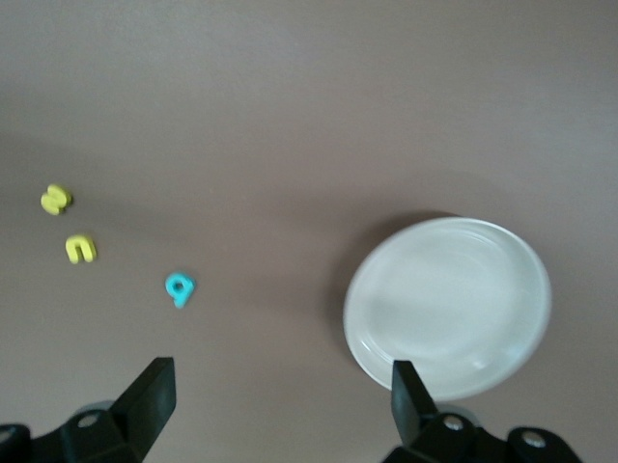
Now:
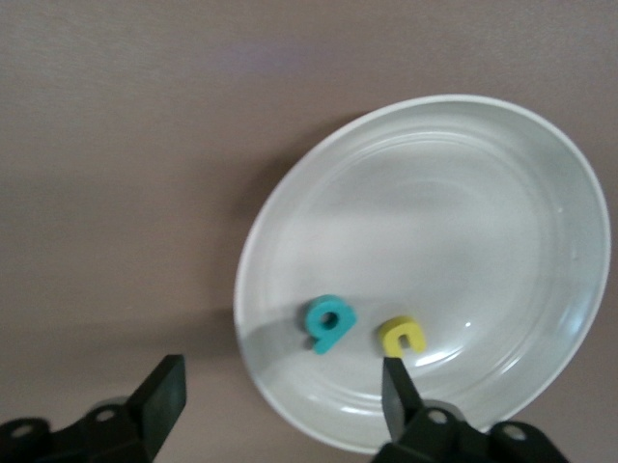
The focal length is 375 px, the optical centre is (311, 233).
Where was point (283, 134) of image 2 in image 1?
[401, 210]
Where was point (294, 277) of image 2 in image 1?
[380, 279]
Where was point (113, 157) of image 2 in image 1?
[320, 194]
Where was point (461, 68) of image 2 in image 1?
[498, 207]
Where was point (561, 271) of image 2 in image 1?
[516, 325]
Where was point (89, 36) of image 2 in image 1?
[335, 140]
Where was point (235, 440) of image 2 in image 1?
[309, 355]
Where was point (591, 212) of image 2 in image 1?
[539, 299]
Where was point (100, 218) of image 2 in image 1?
[300, 219]
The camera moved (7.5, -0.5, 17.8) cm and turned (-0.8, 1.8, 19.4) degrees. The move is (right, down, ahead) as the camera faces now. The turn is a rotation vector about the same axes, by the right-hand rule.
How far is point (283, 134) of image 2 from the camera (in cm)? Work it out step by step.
Same point in image 1: (401, 210)
Lens distortion: small
Corrected for the turn = (401, 210) rotated by (0.8, -1.8, -19.4) degrees = (375, 179)
Parallax in x = 375 - 283 = 92 px
Pixels from centre = 375 - 311 = 64 px
Depth = (focal length * move right - pixels from centre * move ahead) / parallax = (375 * 7.5 - 64 * 17.8) / 92 = (2812.5 - 1139.2) / 92 = 1673.3 / 92 = 18.2 cm
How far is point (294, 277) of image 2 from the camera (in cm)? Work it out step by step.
Same point in image 1: (380, 279)
Lens distortion: small
Corrected for the turn = (380, 279) rotated by (0.8, -1.8, -19.4) degrees = (378, 250)
Parallax in x = 378 - 294 = 84 px
Pixels from centre = 378 - 311 = 67 px
Depth = (focal length * move right - pixels from centre * move ahead) / parallax = (375 * 7.5 - 67 * 17.8) / 84 = (2812.5 - 1192.6) / 84 = 1619.9 / 84 = 19.3 cm
